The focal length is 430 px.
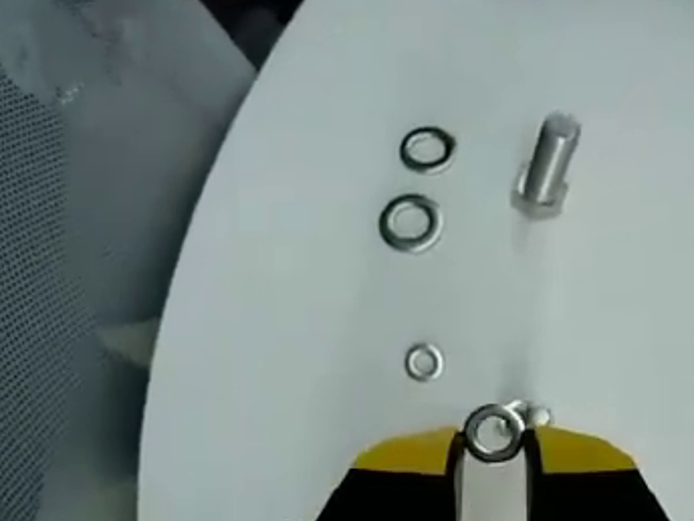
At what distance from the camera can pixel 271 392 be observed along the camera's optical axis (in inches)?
8.73

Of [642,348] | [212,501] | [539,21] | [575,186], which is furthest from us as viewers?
[539,21]

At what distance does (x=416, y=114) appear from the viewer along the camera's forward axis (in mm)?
273

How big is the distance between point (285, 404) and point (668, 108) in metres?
0.328

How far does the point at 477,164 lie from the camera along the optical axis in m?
0.247

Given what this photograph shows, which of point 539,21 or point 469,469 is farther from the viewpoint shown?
point 539,21

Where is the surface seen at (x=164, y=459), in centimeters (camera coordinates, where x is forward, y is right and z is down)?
(22.1, -11.8, 11.5)

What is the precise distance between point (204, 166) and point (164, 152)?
0.131ft

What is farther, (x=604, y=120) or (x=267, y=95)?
(x=267, y=95)

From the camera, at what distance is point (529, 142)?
0.807ft

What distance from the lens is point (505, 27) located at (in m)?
0.295

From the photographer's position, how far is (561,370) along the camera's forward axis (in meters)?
0.190

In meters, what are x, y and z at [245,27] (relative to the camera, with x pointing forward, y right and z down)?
(0.742, -0.232, -0.442)

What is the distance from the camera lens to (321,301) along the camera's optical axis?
23.5 cm

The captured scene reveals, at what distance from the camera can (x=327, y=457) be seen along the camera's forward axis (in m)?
0.202

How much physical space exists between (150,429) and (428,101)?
280 mm

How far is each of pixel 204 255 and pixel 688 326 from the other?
0.965ft

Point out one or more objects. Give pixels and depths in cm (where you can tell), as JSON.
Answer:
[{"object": "thicker stud", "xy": [547, 164], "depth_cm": 18.9}, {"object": "small steel washer", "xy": [495, 435]}, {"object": "small threaded stud", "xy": [535, 421]}]
